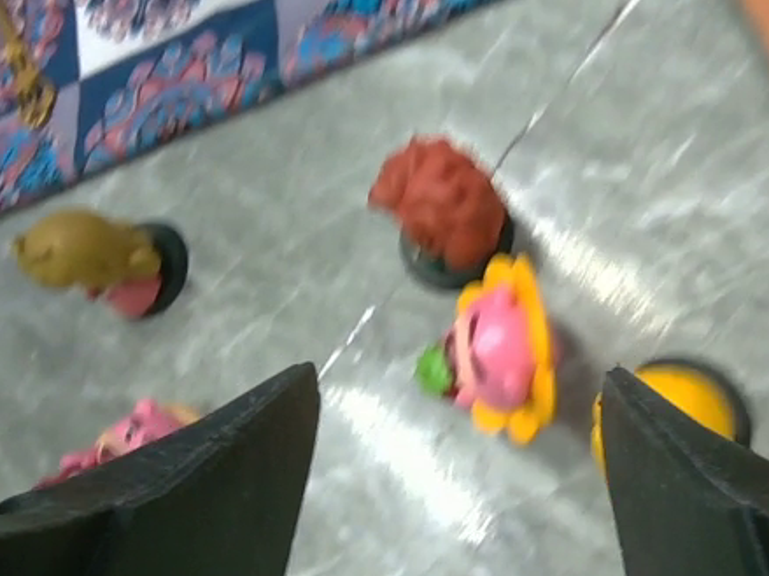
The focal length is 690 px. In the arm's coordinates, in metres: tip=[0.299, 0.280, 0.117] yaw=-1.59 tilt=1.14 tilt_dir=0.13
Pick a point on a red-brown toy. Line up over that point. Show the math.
Red-brown toy: pixel (440, 200)
Going straight down, the gripper lands at: (524, 406)
Error right in the image ≈ -0.024 m
Error up in the image ≈ 0.064 m
Image right, in the arm's axes = (cos(yaw), sin(yaw)) = (cos(-1.59), sin(-1.59)) = (-0.019, -1.000)
Image up, in the arm's axes = (-sin(yaw), cos(yaw)) = (1.000, -0.019)
Move = error right × image right + error up × image up = -0.024 × (-0.019, -1.000) + 0.064 × (1.000, -0.019) = (0.064, 0.023) m
Goal = tip + move = (0.299, 0.280) + (0.064, 0.023) = (0.363, 0.303) m
Distance to move = √(0.064² + 0.023²) = 0.068 m
Lined up already (within 0.02 m)? 0.068 ≥ 0.02, so no
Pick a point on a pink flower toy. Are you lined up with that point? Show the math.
Pink flower toy: pixel (498, 351)
Going straight down, the gripper lands at: (524, 406)
Error right in the image ≈ -0.005 m
Error up in the image ≈ 0.016 m
Image right, in the arm's axes = (cos(yaw), sin(yaw)) = (cos(-1.59), sin(-1.59)) = (-0.019, -1.000)
Image up, in the arm's axes = (-sin(yaw), cos(yaw)) = (1.000, -0.019)
Move = error right × image right + error up × image up = -0.005 × (-0.019, -1.000) + 0.016 × (1.000, -0.019) = (0.016, 0.005) m
Goal = tip + move = (0.299, 0.280) + (0.016, 0.005) = (0.315, 0.285) m
Distance to move = √(0.016² + 0.005²) = 0.017 m
Lined up (within 0.02 m)? 0.017 < 0.02, so yes
